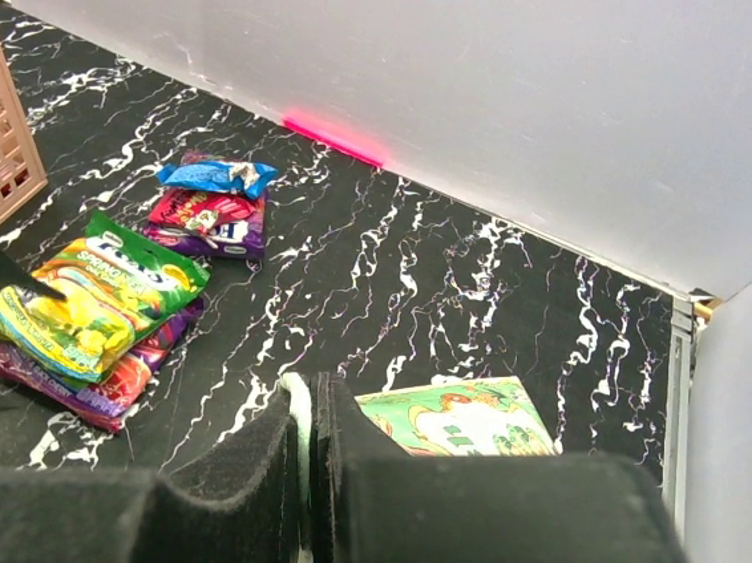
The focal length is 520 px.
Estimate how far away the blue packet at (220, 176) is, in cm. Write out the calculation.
True size ≈ 11.2 cm
Opposite edges: (163, 169), (268, 182)
Apparent size = sqrt((268 - 163)^2 + (182 - 169)^2) = 106 px
Distance = focal length * true size / apparent size = 520 * 11.2 / 106 = 54.9 cm
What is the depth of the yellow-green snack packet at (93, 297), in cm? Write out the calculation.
True size ≈ 14.9 cm
Opposite edges: (30, 354), (154, 244)
Apparent size = sqrt((154 - 30)^2 + (354 - 244)^2) = 166 px
Distance = focal length * true size / apparent size = 520 * 14.9 / 166 = 46.7 cm
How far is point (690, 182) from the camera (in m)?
0.599
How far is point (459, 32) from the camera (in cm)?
58.9
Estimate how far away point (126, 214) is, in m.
0.593
